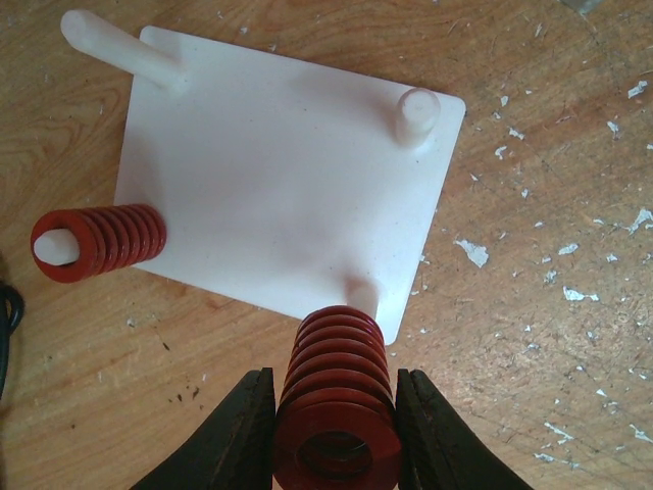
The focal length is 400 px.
**Which lies at a shorter distance from the camera: the spot at (x=243, y=406) or the spot at (x=266, y=288)?**
The spot at (x=243, y=406).

**does the spot at (x=305, y=118) sit further than 0.29m away from the lens
(yes/no)**
No.

**Is the spot at (x=305, y=133) less than 0.3m away from where the picture was taken? (yes/no)**
Yes.

